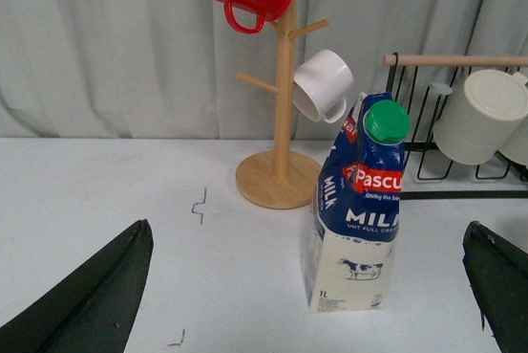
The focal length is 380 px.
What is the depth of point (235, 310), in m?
0.366
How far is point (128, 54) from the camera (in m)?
0.522
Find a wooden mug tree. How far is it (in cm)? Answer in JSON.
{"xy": [278, 178], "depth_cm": 52.4}
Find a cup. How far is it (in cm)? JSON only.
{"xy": [322, 79], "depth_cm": 46.4}
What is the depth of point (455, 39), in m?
0.537
